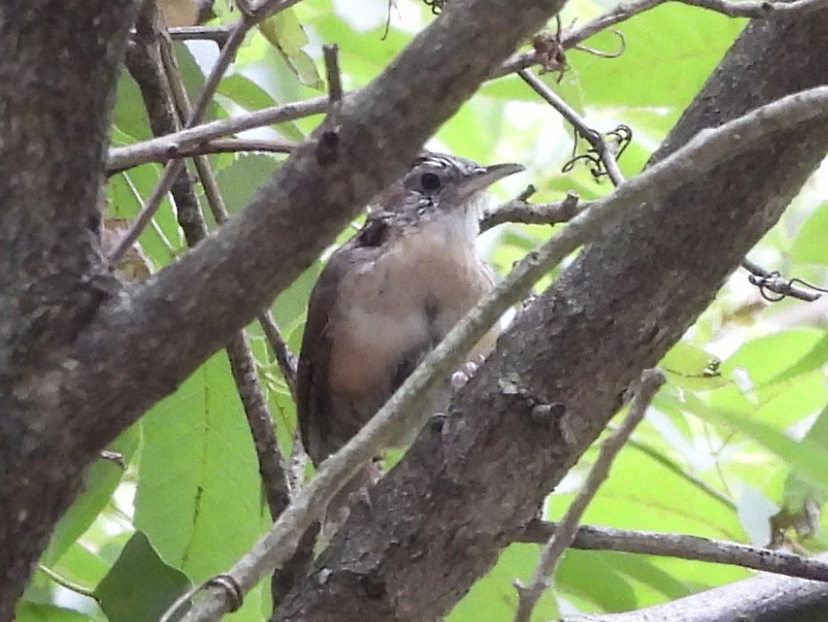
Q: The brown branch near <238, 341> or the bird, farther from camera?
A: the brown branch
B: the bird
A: B
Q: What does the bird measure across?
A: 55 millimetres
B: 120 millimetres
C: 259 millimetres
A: A
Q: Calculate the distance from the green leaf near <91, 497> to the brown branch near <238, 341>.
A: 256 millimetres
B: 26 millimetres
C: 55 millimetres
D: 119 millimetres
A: C
